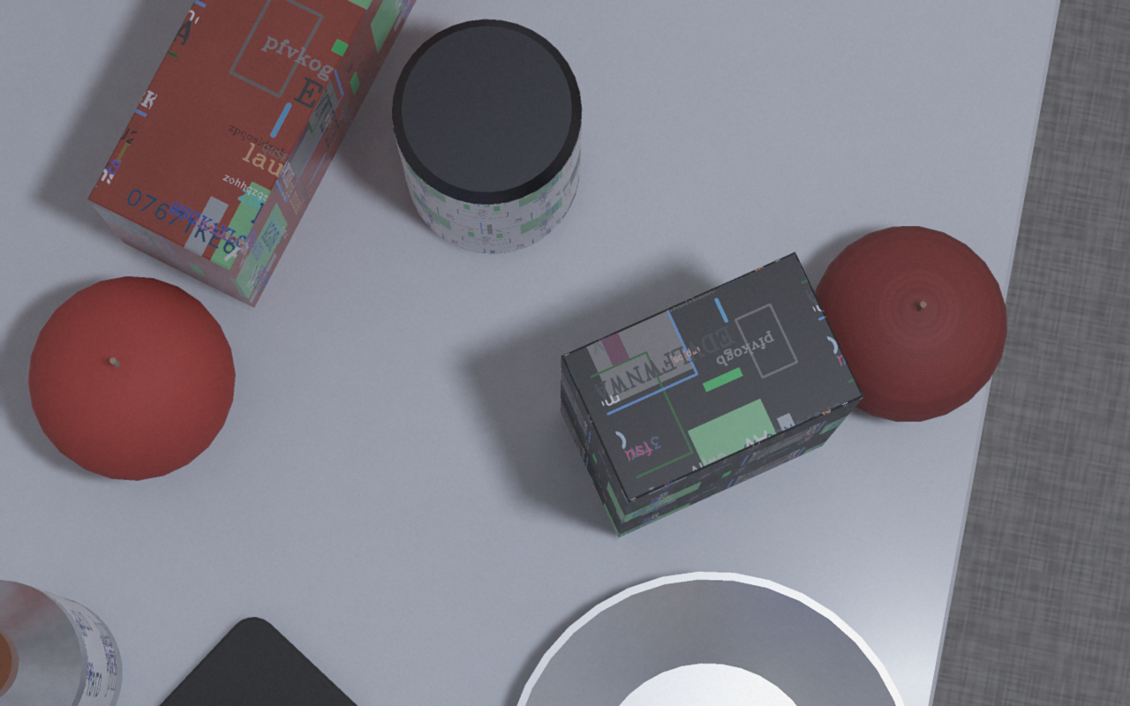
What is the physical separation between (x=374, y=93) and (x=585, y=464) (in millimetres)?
185

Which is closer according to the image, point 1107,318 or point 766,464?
point 766,464

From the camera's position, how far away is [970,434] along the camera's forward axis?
1.133 meters

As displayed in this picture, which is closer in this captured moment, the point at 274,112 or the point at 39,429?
the point at 274,112

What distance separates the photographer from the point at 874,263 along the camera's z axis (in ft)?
3.529

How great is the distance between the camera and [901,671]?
1.118m

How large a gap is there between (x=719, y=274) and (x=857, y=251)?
0.078 metres

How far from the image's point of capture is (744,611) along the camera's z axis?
43.49 inches

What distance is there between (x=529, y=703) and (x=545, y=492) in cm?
9.2

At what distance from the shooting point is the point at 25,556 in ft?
3.687

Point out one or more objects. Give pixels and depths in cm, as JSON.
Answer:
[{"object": "box", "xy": [706, 394], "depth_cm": 97.8}]

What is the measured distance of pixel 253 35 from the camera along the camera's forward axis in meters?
1.065

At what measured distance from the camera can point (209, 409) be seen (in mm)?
1077

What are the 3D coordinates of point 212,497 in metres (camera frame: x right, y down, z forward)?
(-0.148, 0.061, 1.128)

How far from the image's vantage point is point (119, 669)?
1.110 metres

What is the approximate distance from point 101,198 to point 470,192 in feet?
0.480

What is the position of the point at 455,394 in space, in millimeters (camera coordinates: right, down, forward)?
(-46, 18, 1135)
